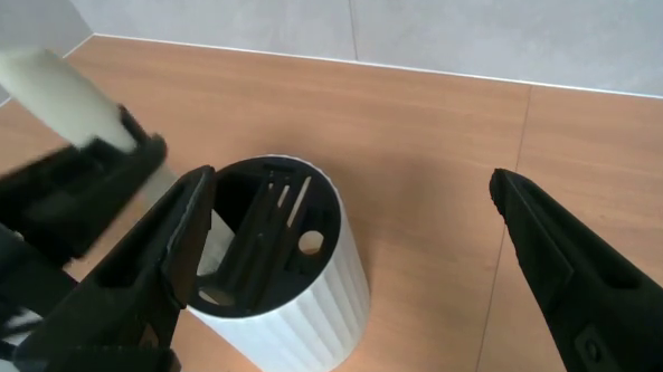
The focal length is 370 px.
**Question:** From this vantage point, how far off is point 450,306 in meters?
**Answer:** 0.42

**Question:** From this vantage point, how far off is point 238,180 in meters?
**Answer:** 0.33

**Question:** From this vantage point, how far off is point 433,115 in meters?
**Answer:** 0.62

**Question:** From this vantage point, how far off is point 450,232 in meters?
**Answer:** 0.49

